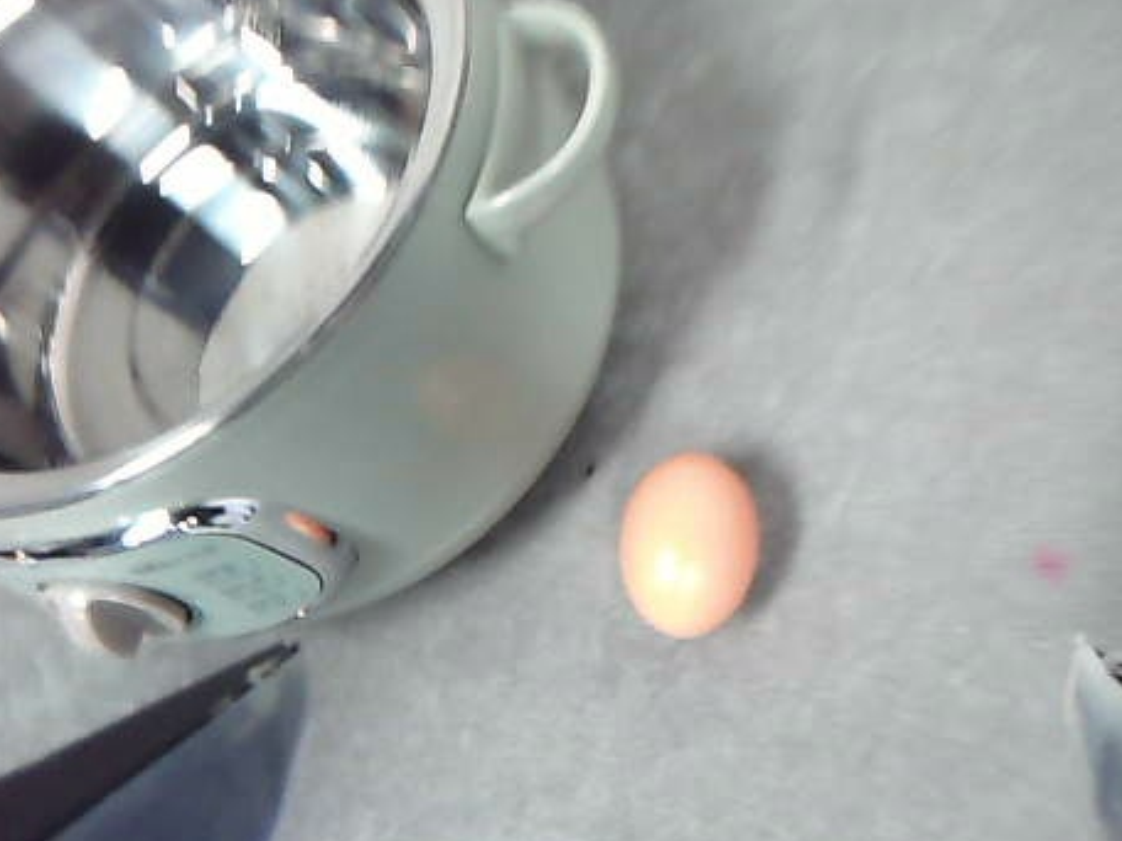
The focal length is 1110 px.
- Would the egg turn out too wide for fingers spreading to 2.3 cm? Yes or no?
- yes
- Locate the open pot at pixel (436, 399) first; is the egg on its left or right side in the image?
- right
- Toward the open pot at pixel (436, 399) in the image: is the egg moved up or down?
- up
